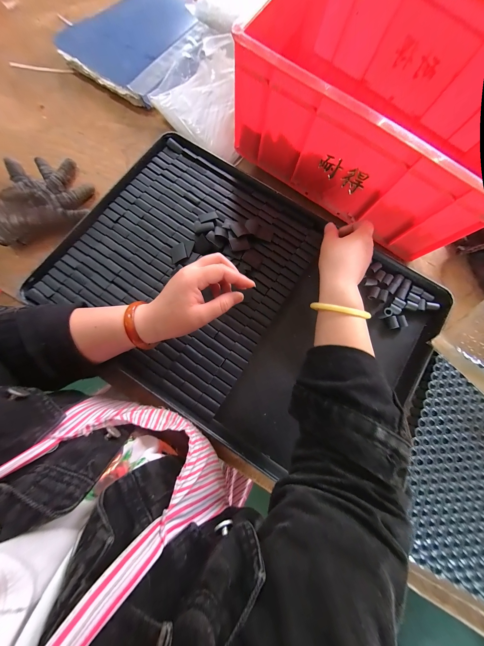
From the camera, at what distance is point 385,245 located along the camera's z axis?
372 mm

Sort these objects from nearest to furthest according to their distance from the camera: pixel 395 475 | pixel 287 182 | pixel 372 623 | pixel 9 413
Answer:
pixel 372 623 < pixel 395 475 < pixel 9 413 < pixel 287 182

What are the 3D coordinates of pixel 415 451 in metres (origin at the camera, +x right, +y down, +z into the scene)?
(0.247, 0.182, 0.292)

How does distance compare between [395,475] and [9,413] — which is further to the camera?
[9,413]

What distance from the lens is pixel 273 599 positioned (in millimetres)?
125

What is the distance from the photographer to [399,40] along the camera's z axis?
13.75 inches

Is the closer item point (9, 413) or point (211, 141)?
point (9, 413)

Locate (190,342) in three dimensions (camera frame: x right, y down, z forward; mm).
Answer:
(-80, 31, 323)

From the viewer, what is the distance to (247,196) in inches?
14.78

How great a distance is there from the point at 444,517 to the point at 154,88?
2.803 feet

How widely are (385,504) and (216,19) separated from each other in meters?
0.81

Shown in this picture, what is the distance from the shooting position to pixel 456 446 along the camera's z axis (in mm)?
293

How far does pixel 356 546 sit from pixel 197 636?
4.10 inches

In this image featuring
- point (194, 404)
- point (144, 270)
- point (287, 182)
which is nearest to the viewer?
point (194, 404)

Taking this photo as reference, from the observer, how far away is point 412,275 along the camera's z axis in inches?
13.94

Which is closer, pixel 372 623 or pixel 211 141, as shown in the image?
pixel 372 623

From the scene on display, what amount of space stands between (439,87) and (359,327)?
1.640 feet

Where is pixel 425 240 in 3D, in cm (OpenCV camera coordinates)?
(29.8, -13.5, 33.4)

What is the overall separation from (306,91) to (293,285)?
23.7 cm

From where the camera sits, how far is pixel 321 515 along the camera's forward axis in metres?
0.15

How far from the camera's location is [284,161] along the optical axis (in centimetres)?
35.4

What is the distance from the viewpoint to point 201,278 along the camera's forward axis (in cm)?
22.6

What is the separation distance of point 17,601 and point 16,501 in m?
0.05
